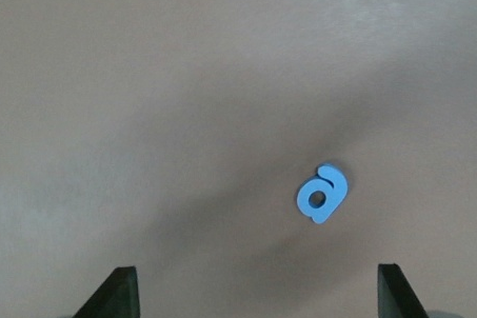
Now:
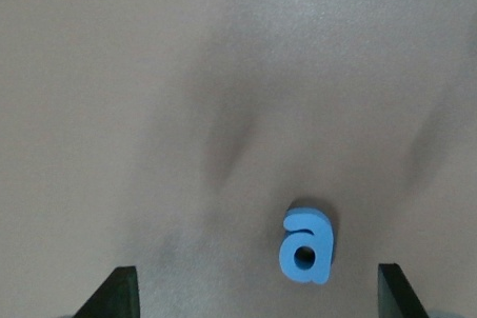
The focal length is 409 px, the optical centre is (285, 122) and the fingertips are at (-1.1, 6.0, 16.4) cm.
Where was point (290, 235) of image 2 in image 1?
[314, 179]
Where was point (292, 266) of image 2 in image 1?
[305, 201]
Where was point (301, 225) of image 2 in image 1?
[326, 176]
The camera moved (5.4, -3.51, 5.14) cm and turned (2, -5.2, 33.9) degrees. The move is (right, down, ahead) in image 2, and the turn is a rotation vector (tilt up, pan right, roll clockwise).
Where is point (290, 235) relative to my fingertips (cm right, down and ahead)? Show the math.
Same point in image 1: (314, 179)
Lens distortion: small
Corrected for the turn = (314, 179) rotated by (-2, 5.2, -33.9) degrees = (381, 156)
Disparity in x = 381 - 290 = 91 px
Pixels from centre = 381 - 285 = 96 px
Depth = (focal length · move right - pixels from centre · move ahead) / disparity = (409 · 5.4 - 96 · 5.14) / 91 = (2208.6 - 493.44) / 91 = 1715.16 / 91 = 18.8 cm
Right of the camera = (x - centre x) · depth / focal length = (290 - 285) · 18.8 / 409 = 0.2 cm
Down from the camera = (y - centre y) · depth / focal length = (235 - 122) · 18.8 / 409 = 5.2 cm
From the fingertips = (right, down, depth) - fingertips = (0.2, 5.2, 18.8) - (-1.1, 6.0, 16.4) = (1.3, -0.8, 2.4) cm
If I closed now, would that point be between the fingertips? no
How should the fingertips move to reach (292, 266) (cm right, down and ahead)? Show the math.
Same point in image 1: (305, 201)
Lens distortion: small
Corrected for the turn = (305, 201) rotated by (-2, 5.2, -33.9) degrees = (386, 180)
Disparity in x = 386 - 292 = 94 px
Pixels from centre = 386 - 285 = 101 px
Depth = (focal length · move right - pixels from centre · move ahead) / disparity = (409 · 5.4 - 101 · 5.14) / 94 = (2208.6 - 519.14) / 94 = 1689.46 / 94 = 18.0 cm
Right of the camera = (x - centre x) · depth / focal length = (292 - 285) · 18.0 / 409 = 0.3 cm
Down from the camera = (y - centre y) · depth / focal length = (266 - 122) · 18.0 / 409 = 6.3 cm
From the fingertips = (right, down, depth) - fingertips = (0.3, 6.3, 18.0) - (-1.1, 6.0, 16.4) = (1.4, 0.3, 1.6) cm
If I closed now, would that point be between the fingertips? no
